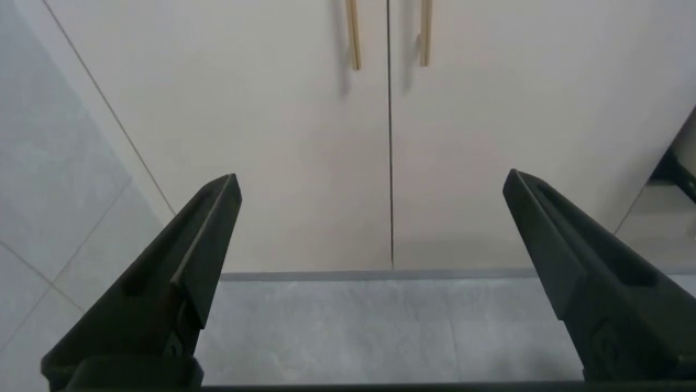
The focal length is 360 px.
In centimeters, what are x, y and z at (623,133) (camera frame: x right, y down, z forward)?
(38.7, -8.7, 50.0)

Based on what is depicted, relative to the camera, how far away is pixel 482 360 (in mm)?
706

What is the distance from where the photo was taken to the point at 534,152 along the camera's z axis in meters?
0.525

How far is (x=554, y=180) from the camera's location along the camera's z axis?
56.4cm

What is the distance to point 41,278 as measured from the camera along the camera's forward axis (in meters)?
0.435

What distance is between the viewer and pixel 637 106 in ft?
1.540

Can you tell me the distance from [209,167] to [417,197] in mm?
335

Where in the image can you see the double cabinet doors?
(389, 119)

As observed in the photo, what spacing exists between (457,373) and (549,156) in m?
0.443

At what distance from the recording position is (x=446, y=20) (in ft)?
1.311

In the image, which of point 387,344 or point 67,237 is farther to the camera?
point 387,344

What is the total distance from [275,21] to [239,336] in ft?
2.131

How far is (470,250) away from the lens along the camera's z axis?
0.689 m

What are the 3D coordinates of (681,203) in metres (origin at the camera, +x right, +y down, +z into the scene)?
(0.552, 0.012, 0.590)

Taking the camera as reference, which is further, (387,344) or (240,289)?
(240,289)

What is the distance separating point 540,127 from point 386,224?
28.4cm

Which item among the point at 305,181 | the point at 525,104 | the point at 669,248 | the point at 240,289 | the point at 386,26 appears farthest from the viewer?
the point at 240,289

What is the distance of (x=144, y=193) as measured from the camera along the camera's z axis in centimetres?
60.5
